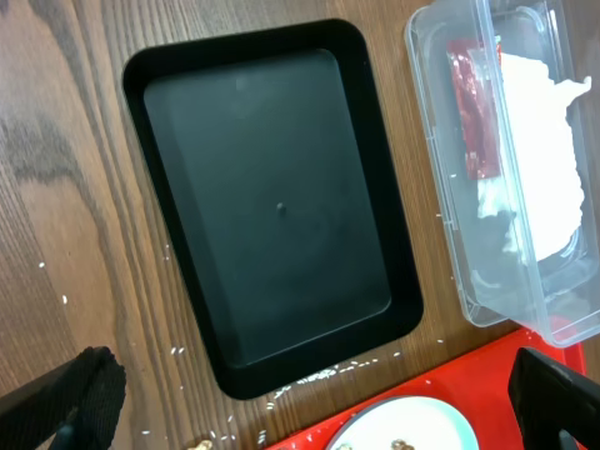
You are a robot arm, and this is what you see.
- What is the two-direction offset between the gripper axis and the black tray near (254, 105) in m? Use signs: + is right and up.
= (-0.053, 0.013)
- How far must you still advance to be level with the black tray in m?
= 0.281
